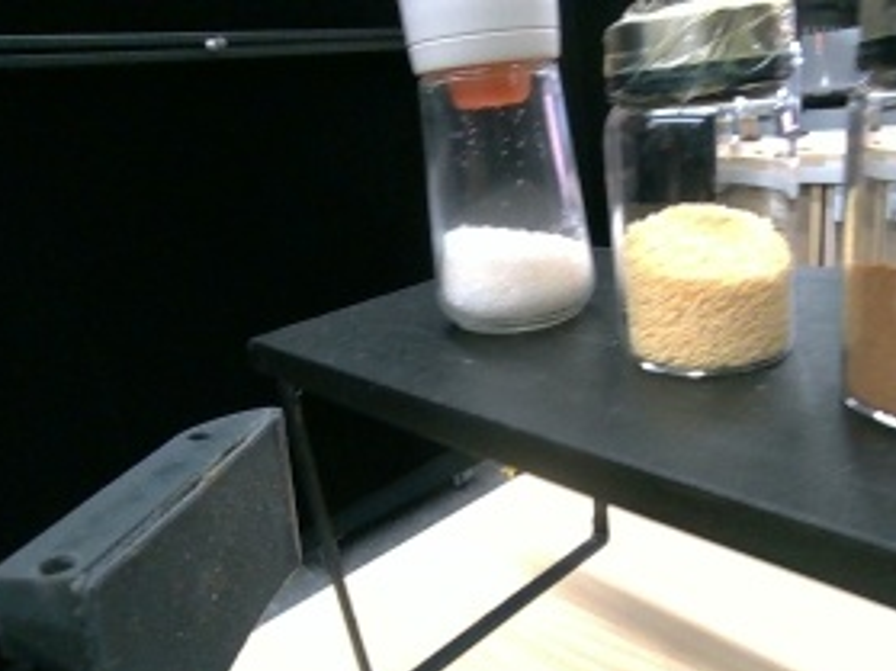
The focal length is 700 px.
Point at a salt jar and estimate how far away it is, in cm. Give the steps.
Position in the image: (505, 200)
Endpoints: (428, 170), (571, 151)
Size in the image = √((571 - 428)² + (170 - 151)²) = 144 px
Actual size ≈ 5.6 cm
Depth = focal length × actual size / size in the image = 700 × 5.6 / 144 = 27.2 cm
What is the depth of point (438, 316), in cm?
32.5
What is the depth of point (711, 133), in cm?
19.8
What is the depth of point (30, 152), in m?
0.962
